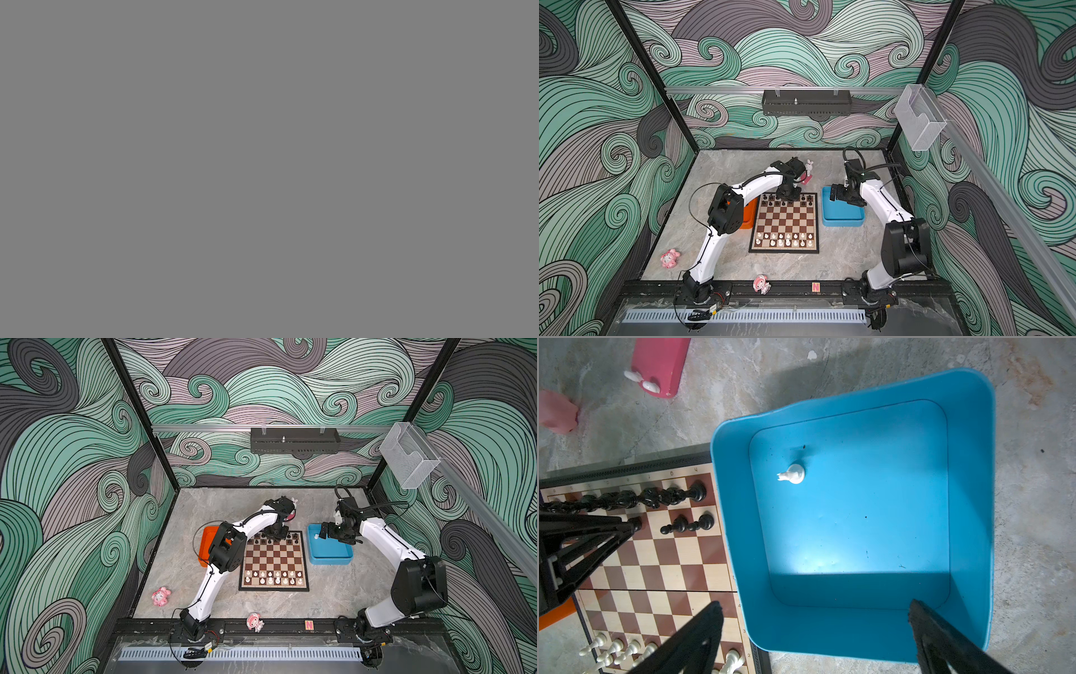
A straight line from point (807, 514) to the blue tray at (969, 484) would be 134 mm long.
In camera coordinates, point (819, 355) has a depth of 171 mm.
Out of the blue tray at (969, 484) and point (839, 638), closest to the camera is the blue tray at (969, 484).
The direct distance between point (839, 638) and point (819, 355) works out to 237 mm.
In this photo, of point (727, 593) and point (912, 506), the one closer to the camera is point (912, 506).
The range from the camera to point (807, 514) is 196 mm.
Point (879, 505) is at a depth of 180 mm.
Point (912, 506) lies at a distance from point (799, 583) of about 139 mm.
